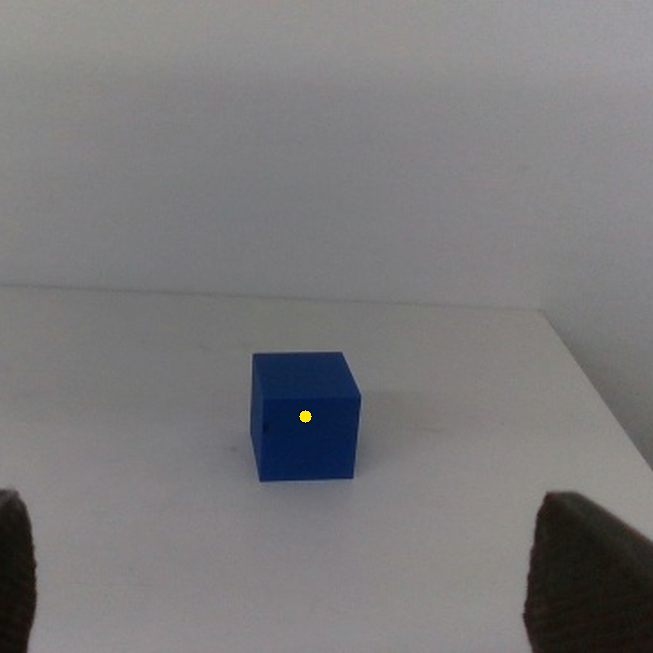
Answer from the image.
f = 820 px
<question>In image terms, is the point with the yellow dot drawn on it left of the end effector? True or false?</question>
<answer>False.</answer>
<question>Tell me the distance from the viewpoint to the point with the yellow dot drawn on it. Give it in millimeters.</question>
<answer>~413 millimeters.</answer>
